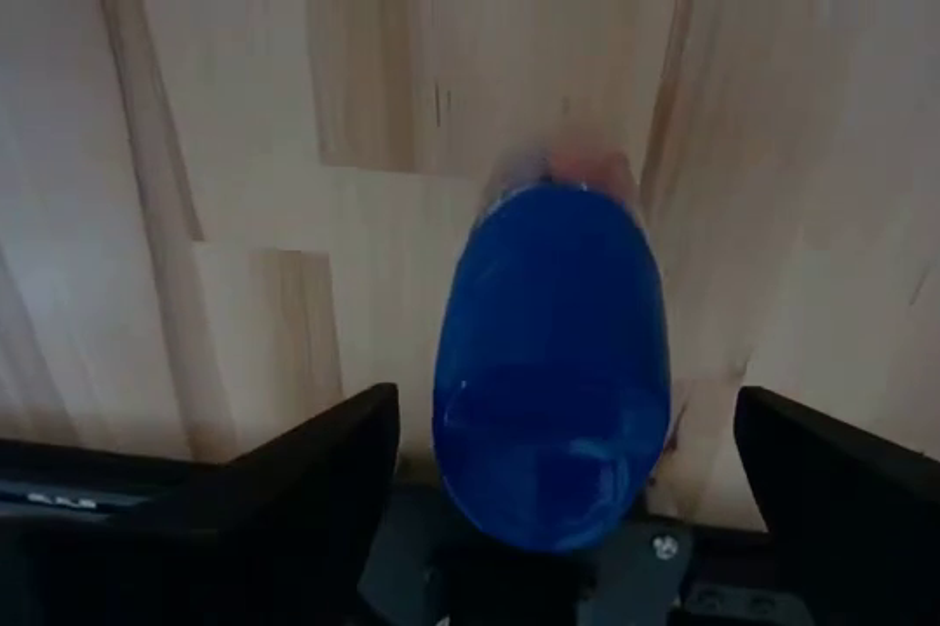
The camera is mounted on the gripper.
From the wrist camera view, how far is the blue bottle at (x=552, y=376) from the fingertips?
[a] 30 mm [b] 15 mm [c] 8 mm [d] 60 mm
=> [a] 30 mm
